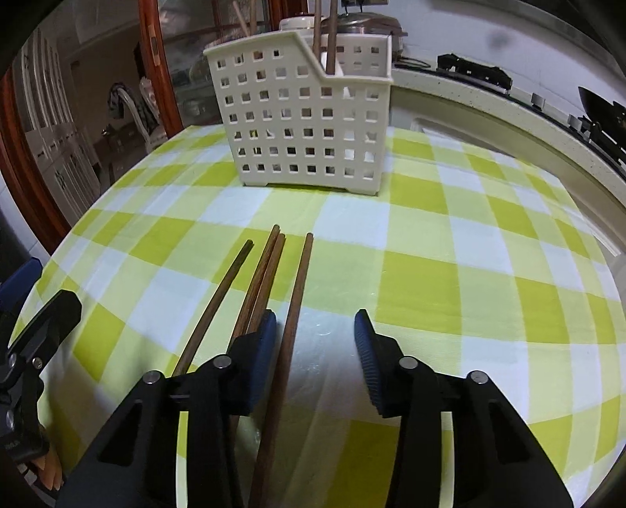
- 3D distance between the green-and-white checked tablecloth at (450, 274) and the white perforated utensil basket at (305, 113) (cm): 16.3
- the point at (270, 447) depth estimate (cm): 9.1
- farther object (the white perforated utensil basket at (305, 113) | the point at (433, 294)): white perforated utensil basket at (305, 113)
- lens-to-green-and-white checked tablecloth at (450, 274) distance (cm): 15.2
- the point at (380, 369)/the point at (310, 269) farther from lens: point at (310, 269)
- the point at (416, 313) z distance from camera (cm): 13.6
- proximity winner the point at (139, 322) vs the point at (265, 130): point at (139, 322)
